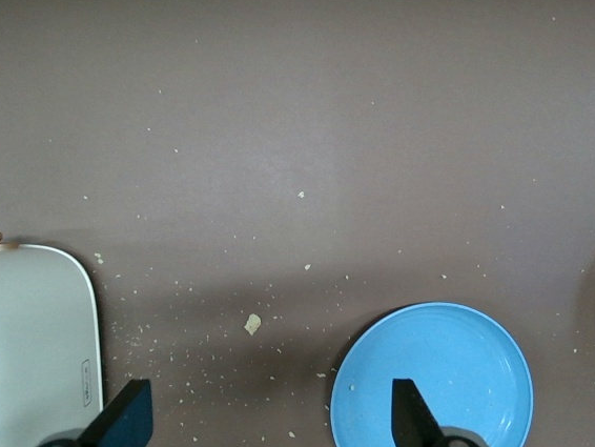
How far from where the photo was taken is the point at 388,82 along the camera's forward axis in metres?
0.398

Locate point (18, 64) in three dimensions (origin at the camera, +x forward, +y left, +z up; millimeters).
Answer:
(370, 253, 144)

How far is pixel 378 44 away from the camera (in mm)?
397

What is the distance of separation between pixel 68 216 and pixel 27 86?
12.2 centimetres

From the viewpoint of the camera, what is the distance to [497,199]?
1.335ft

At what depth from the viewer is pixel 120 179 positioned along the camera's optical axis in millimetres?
378

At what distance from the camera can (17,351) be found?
0.249 m

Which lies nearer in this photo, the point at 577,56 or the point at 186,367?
the point at 186,367

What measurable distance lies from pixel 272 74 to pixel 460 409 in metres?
0.378

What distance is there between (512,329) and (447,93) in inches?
9.74

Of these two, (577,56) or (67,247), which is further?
(577,56)

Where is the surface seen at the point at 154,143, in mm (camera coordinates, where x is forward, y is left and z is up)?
(380, 133, 74)

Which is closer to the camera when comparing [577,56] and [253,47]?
[253,47]

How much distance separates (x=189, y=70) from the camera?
1.255 ft

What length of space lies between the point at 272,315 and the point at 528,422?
26.8 centimetres

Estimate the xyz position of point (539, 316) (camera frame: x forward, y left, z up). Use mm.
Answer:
(411, -248, -95)

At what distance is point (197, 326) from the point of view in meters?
0.383

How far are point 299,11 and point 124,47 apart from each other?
0.546ft

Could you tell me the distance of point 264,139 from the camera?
38.8 centimetres

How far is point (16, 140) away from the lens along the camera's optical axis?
0.370m

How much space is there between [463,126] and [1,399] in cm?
42.6
